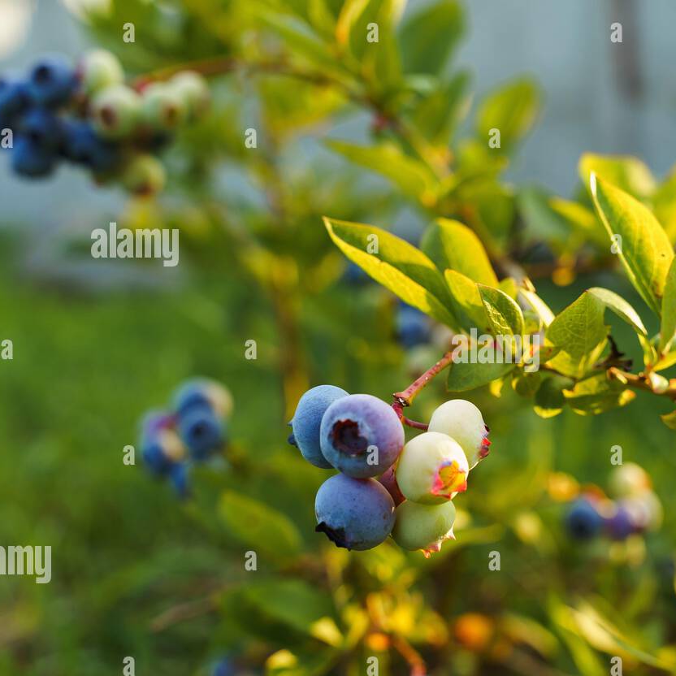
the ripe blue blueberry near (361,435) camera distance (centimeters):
20.0
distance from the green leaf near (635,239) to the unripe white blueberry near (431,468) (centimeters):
5.8
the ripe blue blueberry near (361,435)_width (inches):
0.6
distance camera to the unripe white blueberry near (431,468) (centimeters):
20.1
